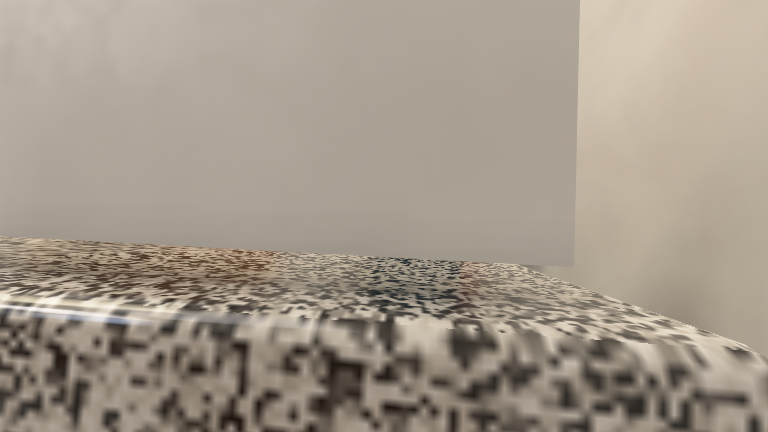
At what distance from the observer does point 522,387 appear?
0.094 m

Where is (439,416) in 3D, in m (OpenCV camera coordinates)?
(0.020, 0.071, 0.096)

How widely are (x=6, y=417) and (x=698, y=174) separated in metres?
0.705

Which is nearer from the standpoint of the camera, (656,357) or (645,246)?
(656,357)

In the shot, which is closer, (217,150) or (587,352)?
(587,352)

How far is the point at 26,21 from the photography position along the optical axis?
16.2 centimetres

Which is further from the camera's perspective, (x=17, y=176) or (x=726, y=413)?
(x=17, y=176)

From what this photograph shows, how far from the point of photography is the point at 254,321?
107 millimetres

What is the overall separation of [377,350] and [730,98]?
0.584m

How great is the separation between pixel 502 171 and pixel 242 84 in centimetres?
14.7

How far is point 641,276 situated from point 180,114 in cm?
69.9

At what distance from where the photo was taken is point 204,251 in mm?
284

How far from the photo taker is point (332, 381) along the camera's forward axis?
100 mm

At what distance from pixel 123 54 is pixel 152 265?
135mm

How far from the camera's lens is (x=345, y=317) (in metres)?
0.108

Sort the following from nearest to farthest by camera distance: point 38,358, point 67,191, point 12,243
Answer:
point 38,358
point 67,191
point 12,243

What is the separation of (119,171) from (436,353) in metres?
0.193

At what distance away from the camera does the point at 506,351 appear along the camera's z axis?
9.6 cm

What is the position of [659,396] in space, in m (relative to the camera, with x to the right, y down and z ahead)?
(0.092, 0.060, 0.090)

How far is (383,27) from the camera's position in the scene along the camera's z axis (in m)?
0.144

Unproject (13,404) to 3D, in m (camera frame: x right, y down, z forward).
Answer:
(-0.151, 0.077, 0.110)

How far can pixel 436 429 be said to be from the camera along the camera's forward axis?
0.315ft

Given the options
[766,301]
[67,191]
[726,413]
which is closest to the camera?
[726,413]
